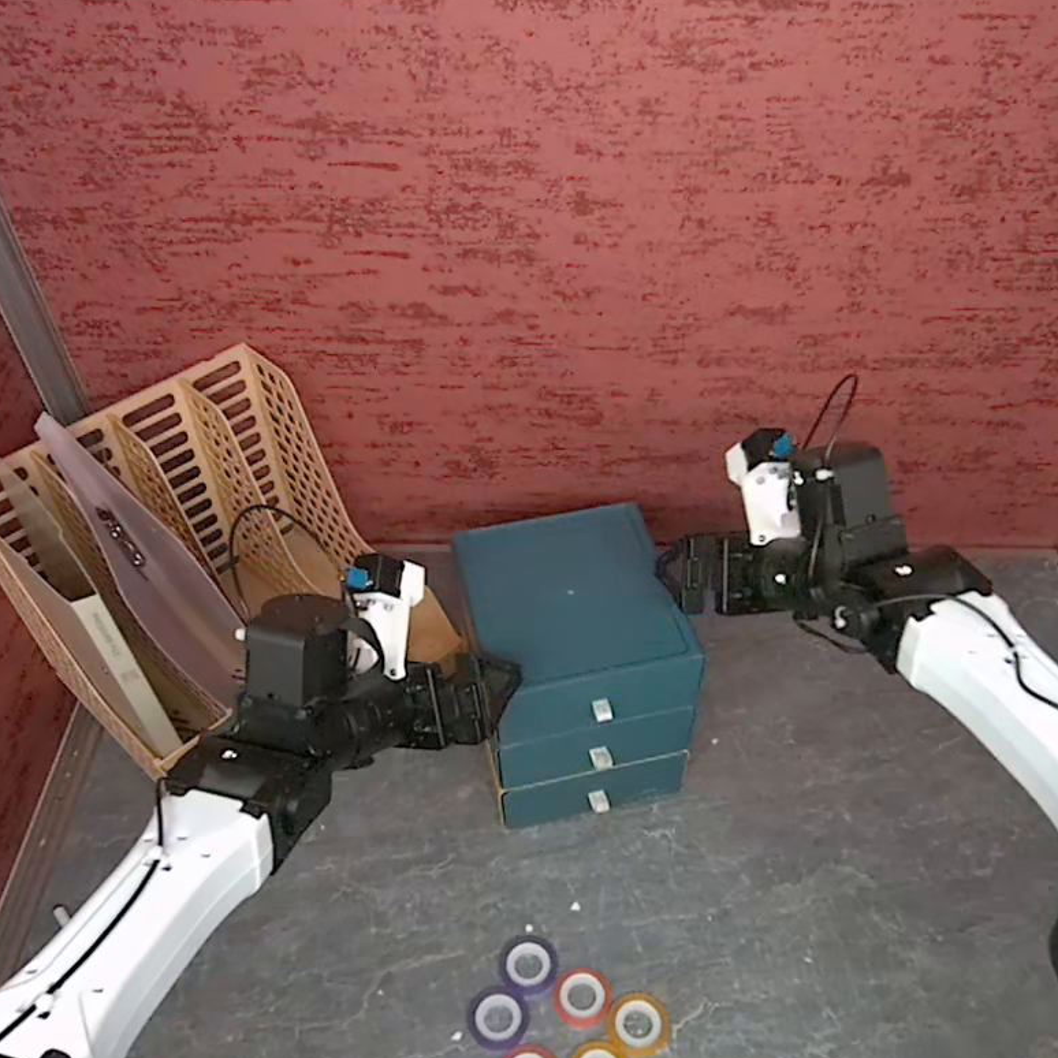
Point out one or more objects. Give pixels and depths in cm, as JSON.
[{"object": "teal three drawer cabinet", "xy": [598, 715], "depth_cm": 85.0}, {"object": "grey translucent folder", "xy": [198, 626], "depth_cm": 114.8}, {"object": "white beige paper folder", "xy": [75, 584], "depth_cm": 78.6}, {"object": "beige plastic file organizer", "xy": [141, 554], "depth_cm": 107.1}]
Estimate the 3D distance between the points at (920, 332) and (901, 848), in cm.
53.2
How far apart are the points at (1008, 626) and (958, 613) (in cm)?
2.9
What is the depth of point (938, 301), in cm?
100.3
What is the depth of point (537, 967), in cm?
89.8
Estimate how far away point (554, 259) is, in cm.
97.0
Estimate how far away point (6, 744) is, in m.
1.012
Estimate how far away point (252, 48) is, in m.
0.824
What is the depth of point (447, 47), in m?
0.817
